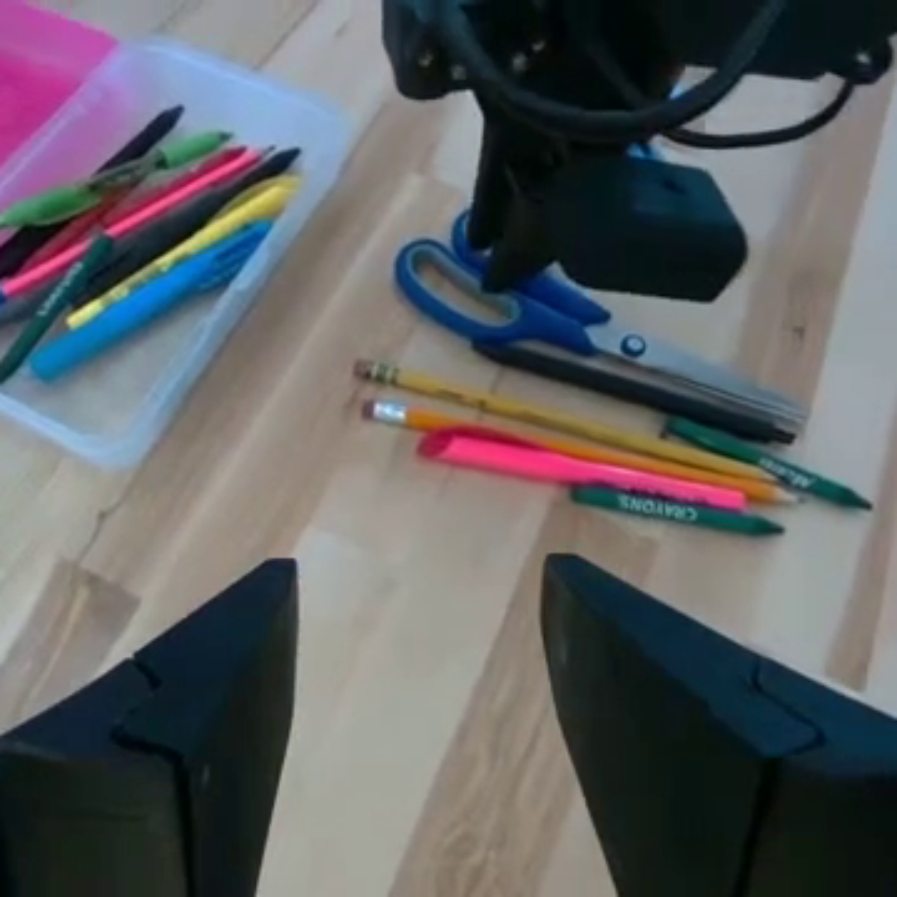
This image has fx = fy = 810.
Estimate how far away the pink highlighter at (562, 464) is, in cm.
34.0
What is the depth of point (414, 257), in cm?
39.7
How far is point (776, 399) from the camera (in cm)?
36.4
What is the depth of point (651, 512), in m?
0.34
